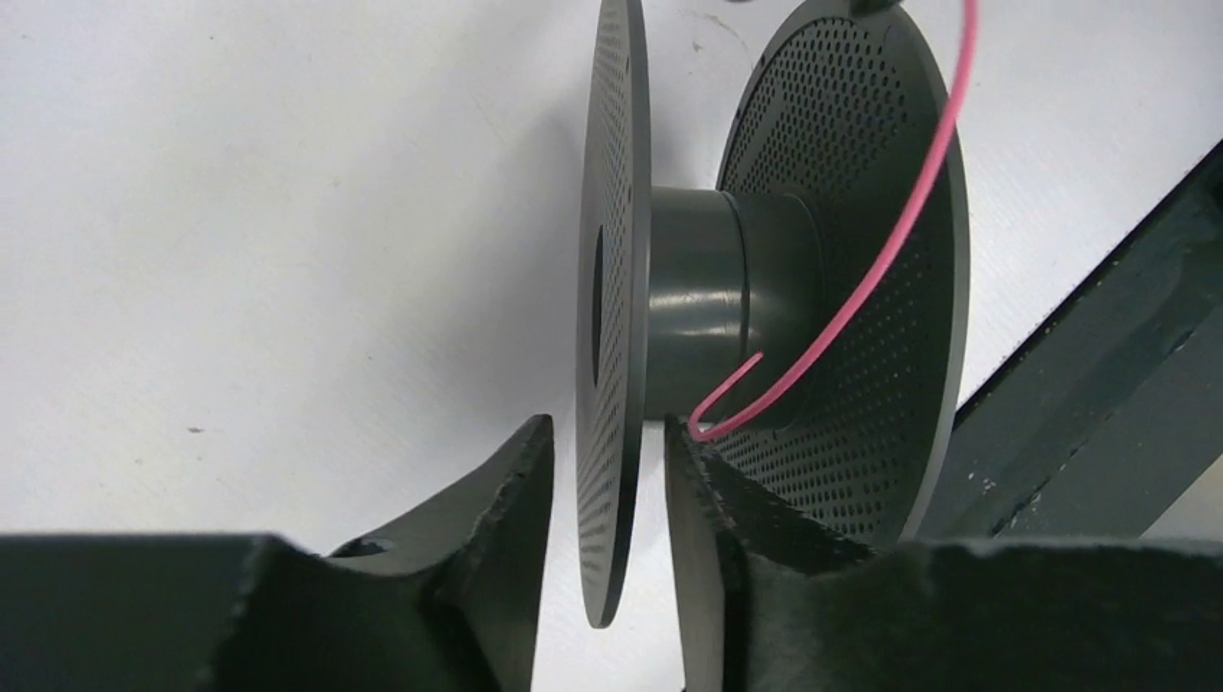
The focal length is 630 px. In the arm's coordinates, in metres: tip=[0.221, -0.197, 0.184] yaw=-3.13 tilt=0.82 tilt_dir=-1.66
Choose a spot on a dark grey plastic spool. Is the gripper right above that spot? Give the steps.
Dark grey plastic spool: pixel (724, 267)
Spot straight below the gripper: (613, 430)
Gap right in the image ≈ 0.034 m
Gap up in the image ≈ 0.042 m
Image right, in the arm's axes = (cos(yaw), sin(yaw)) = (cos(-3.13), sin(-3.13)) = (-1.000, -0.012)
Image up, in the arm's axes = (-sin(yaw), cos(yaw)) = (0.012, -1.000)
Move = gap right * image right + gap up * image up = 0.034 * (-1.000, -0.012) + 0.042 * (0.012, -1.000) = (-0.033, -0.042) m
Goal = tip + move = (0.221, -0.197) + (-0.033, -0.042) = (0.188, -0.239) m
Length of the move = sqrt((-0.033)^2 + (-0.042)^2) = 0.053 m
Lined up (within 0.02 m)? 0.053 >= 0.02, so no
